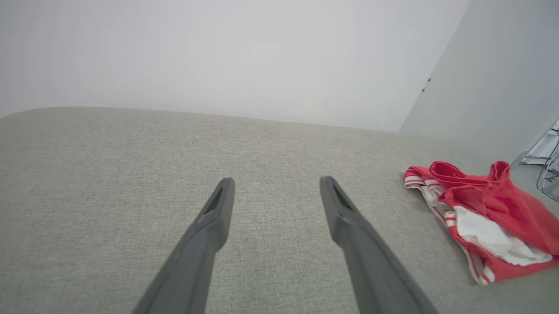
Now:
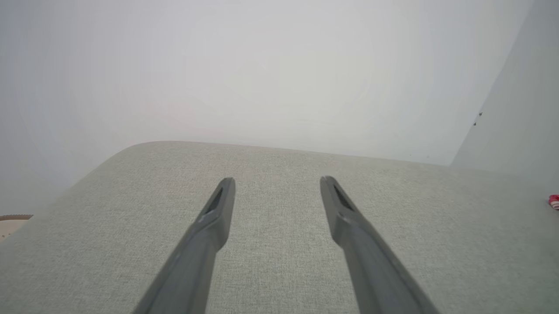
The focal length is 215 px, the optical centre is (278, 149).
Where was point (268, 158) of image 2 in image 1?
[197, 128]
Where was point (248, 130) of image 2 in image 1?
[179, 92]
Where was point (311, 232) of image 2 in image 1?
[242, 230]
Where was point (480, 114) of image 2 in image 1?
[429, 80]
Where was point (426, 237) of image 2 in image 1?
[381, 220]
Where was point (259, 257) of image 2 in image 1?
hidden
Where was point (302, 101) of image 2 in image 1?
[246, 57]
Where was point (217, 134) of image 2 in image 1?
[138, 97]
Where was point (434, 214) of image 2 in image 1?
[388, 190]
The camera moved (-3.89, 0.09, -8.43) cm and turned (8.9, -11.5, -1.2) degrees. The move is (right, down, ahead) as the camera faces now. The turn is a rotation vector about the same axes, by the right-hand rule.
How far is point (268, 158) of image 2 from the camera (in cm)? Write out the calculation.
Same point in image 1: (197, 128)
Lens distortion: small
Without the rotation = (197, 128) rotated by (-8.9, 11.5, 1.2) degrees = (244, 161)
Parallax in x = 244 − 268 = -24 px
Pixels from centre = 244 − 278 = -34 px
Depth = (focal length × move right − pixels from centre × move ahead) / parallax = (215 × (-3.89) − (-34) × (-8.43)) / (-24) = (-836.35 − 286.62) / (-24) = -1122.97 / (-24) = 46.8 cm
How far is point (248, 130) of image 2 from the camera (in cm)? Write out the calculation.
Same point in image 1: (179, 92)
Lens distortion: small
Without the rotation = (179, 92) rotated by (-8.9, 11.5, 1.2) degrees = (230, 128)
Parallax in x = 230 − 248 = -18 px
Pixels from centre = 230 − 278 = -48 px
Depth = (focal length × move right − pixels from centre × move ahead) / parallax = (215 × (-3.89) − (-48) × (-8.43)) / (-18) = (-836.35 − 404.64) / (-18) = -1240.99 / (-18) = 68.9 cm
